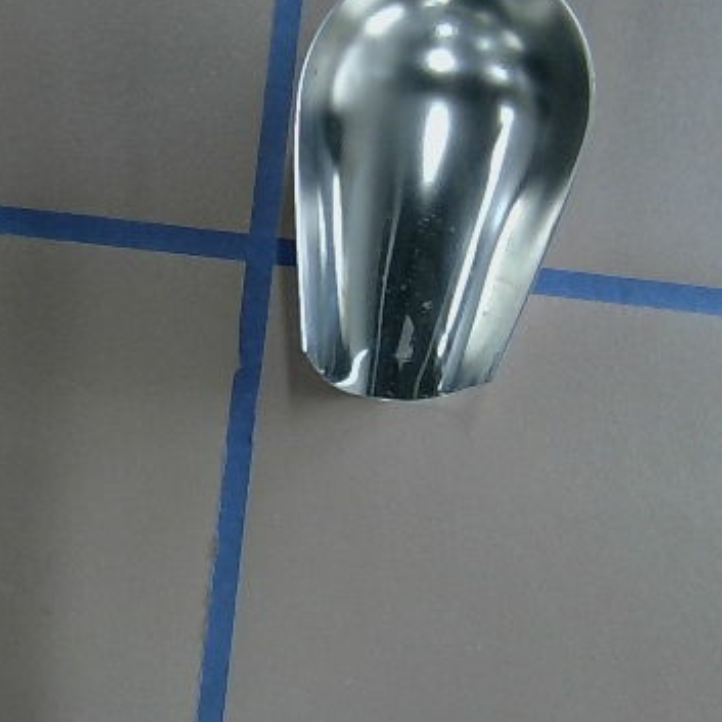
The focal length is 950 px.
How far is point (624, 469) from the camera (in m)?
0.356
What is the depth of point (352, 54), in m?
0.311
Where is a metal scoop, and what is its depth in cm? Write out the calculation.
Pixel: (446, 82)
Edges: (295, 153), (577, 153)
Apparent size = 577 - 295 = 282 px
Real size ~ 9.4 cm
Depth = focal length * real size / apparent size = 950 * 9.4 / 282 = 31.7 cm
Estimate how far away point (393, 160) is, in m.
0.317
